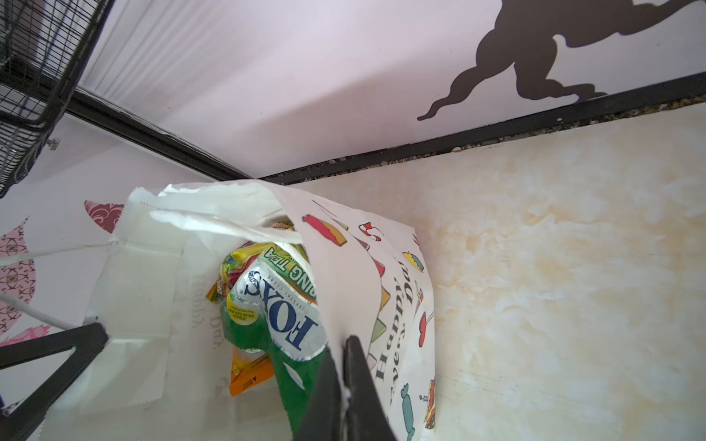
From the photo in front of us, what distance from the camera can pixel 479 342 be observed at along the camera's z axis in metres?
0.258

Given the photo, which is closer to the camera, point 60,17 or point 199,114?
point 60,17

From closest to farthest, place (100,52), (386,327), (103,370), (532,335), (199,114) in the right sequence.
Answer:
(386,327), (103,370), (532,335), (100,52), (199,114)

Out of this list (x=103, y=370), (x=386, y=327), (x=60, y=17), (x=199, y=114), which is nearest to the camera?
(x=386, y=327)

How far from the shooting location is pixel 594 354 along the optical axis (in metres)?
0.209

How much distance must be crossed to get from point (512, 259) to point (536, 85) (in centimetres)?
18.8

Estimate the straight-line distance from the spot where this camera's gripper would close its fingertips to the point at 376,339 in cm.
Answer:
2.2

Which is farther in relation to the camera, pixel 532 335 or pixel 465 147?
pixel 465 147

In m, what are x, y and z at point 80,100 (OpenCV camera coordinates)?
(-0.423, -0.164, 0.397)

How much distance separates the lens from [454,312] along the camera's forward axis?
0.918 feet

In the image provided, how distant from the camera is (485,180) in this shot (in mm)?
302

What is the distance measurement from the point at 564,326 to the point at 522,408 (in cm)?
8.0

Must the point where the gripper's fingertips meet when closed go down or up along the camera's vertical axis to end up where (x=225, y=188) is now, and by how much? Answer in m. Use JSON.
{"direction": "up", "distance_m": 0.064}

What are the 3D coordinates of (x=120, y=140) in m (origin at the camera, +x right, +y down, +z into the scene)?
(-0.413, -0.119, 0.459)

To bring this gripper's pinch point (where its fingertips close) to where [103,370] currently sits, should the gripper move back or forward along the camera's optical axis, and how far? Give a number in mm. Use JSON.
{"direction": "forward", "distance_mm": 90}

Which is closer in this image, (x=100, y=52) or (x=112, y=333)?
(x=112, y=333)

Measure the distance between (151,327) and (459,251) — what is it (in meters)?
0.318

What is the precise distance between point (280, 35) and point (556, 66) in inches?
11.78

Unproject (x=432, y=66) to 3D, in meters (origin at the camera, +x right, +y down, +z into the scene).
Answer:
(0.104, -0.155, 0.285)

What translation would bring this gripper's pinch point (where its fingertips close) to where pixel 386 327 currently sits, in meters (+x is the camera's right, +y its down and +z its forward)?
(0.022, 0.003, 0.024)

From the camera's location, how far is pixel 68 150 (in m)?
0.404

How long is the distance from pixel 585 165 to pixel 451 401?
0.869 feet

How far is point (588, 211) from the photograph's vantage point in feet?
0.783

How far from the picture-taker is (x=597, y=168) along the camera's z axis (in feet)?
0.802

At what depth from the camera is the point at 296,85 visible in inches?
13.24

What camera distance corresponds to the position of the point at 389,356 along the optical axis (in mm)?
118

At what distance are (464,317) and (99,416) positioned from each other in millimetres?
324
